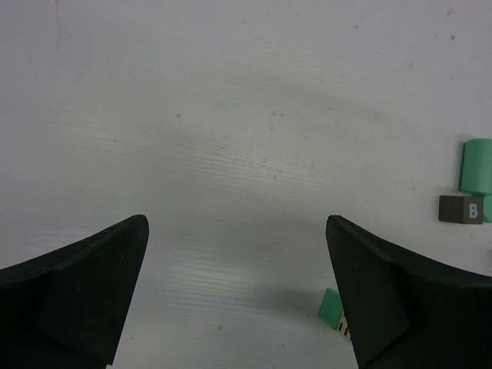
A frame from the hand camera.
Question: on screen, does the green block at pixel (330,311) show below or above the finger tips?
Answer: below

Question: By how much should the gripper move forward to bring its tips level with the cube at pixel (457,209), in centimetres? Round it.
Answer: 11 centimetres

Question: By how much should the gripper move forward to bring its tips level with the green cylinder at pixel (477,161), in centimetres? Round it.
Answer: 15 centimetres

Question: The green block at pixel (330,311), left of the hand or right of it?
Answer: right

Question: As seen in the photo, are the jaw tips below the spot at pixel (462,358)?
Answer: no

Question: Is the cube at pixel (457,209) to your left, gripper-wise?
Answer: no

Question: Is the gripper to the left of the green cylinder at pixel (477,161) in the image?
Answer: yes

